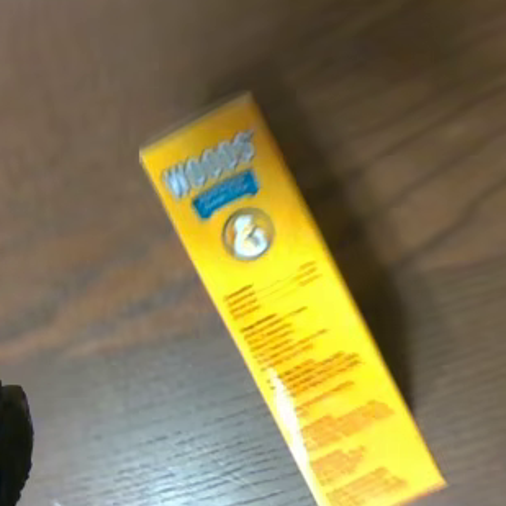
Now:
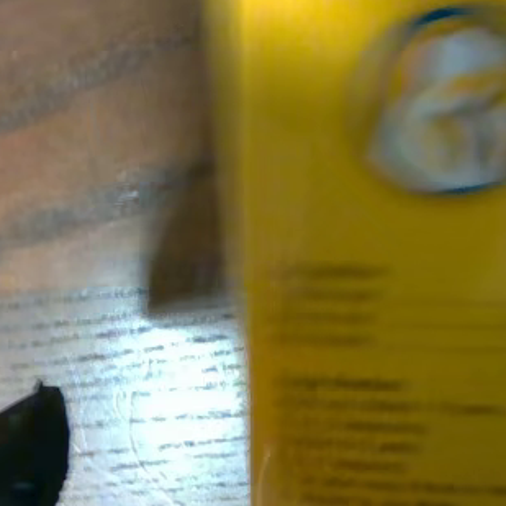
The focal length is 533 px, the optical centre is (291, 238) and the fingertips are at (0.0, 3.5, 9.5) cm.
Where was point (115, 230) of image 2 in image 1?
[173, 304]
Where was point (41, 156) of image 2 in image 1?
[134, 274]
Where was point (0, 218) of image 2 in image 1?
[115, 307]
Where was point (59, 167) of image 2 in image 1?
[143, 279]
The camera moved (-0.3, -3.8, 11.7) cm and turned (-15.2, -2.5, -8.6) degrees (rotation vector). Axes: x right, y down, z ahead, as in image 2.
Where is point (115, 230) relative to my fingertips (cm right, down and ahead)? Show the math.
In image 1: (173, 304)
Lens distortion: small
With the camera's turn undone = (173, 304) rotated by (15.2, 2.5, 8.6) degrees = (199, 146)
Parallax in x = 199 − 115 = 84 px
Pixels from centre = 199 − 291 = -92 px
Depth = (focal length × move right − pixels from centre × move ahead) / parallax = (533 × (-0.3) − (-92) × 11.7) / 84 = (-159.9 − (-1076.4)) / 84 = 916.5 / 84 = 10.9 cm
Right of the camera = (x − centre x) × depth / focal length = (115 − 291) × 10.9 / 533 = -3.6 cm
Down from the camera = (y − centre y) × depth / focal length = (230 − 238) × 10.9 / 533 = -0.2 cm
Offset = (right, down, depth) − fingertips = (-3.6, -0.2, 10.9) − (0.0, 3.5, 9.5) = (-3.6, -3.7, 1.4) cm
Between the fingers? no
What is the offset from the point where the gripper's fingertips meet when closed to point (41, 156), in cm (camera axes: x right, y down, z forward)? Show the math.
In image 1: (134, 274)
Lens distortion: small
With the camera's turn undone = (134, 274) rotated by (15.2, 2.5, 8.6) degrees = (163, 109)
Parallax in x = 163 − 41 = 122 px
Pixels from centre = 163 − 291 = -128 px
Depth = (focal length × move right − pixels from centre × move ahead) / parallax = (533 × (-0.3) − (-128) × 11.7) / 122 = (-159.9 − (-1497.6)) / 122 = 1337.7 / 122 = 11.0 cm
Right of the camera = (x − centre x) × depth / focal length = (41 − 291) × 11.0 / 533 = -5.2 cm
Down from the camera = (y − centre y) × depth / focal length = (156 − 238) × 11.0 / 533 = -1.7 cm
Offset = (right, down, depth) − fingertips = (-5.2, -1.7, 11.0) − (0.0, 3.5, 9.5) = (-5.2, -5.2, 1.5) cm
Between the fingers? no
